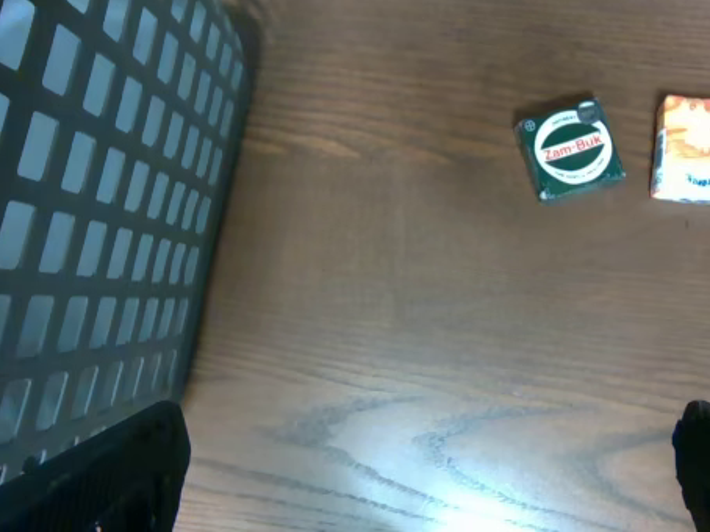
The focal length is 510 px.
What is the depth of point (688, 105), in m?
0.37
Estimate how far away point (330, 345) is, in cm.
39.2
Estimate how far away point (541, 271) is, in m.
0.39
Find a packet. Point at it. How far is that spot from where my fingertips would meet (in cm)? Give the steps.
Where the fingertips would meet: at (420, 431), depth ≈ 9.5 cm
Packet: at (695, 177), depth ≈ 36.1 cm
Forward = object depth - fingertip depth = 36.1 - 9.5 = 26.6 cm
Right of the fingertips ≈ 19.3 cm
Down from the fingertips ≈ -8.7 cm
Total distance = √(forward² + right² + down²) = √(26.6² + 19.3² + (-8.7)²) = 34.0 cm
